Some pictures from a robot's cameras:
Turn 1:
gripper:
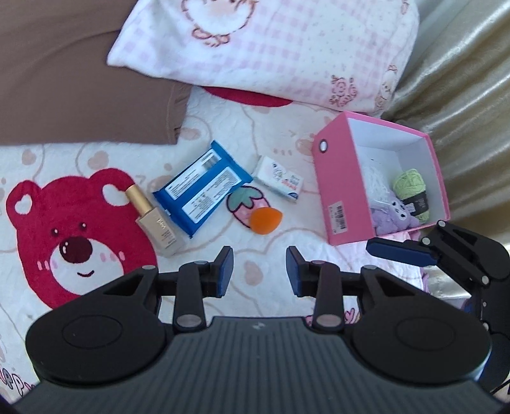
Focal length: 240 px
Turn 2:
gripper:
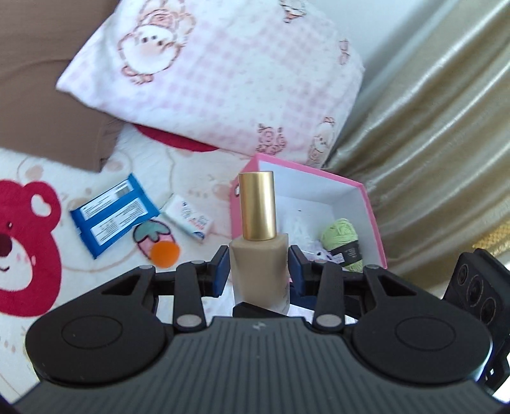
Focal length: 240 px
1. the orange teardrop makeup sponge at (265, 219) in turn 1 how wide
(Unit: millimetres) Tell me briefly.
Roughly 43 mm.
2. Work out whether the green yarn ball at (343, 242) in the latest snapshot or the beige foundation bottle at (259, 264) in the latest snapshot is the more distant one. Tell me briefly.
The green yarn ball sits farther back.
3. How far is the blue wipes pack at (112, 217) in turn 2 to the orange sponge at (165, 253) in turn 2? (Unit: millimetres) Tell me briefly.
About 99 mm apart.
